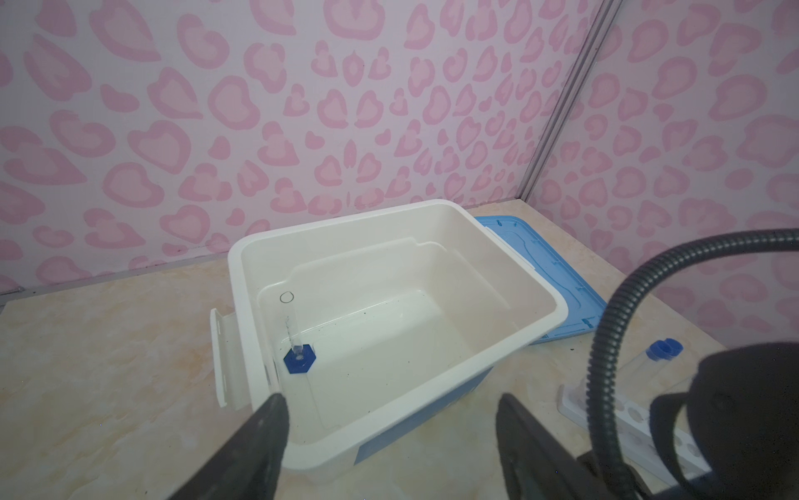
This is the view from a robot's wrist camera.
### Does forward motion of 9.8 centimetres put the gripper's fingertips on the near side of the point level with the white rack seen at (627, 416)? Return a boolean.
True

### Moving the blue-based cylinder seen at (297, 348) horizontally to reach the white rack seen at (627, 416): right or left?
Right

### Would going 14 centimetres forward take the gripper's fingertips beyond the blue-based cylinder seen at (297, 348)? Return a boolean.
False

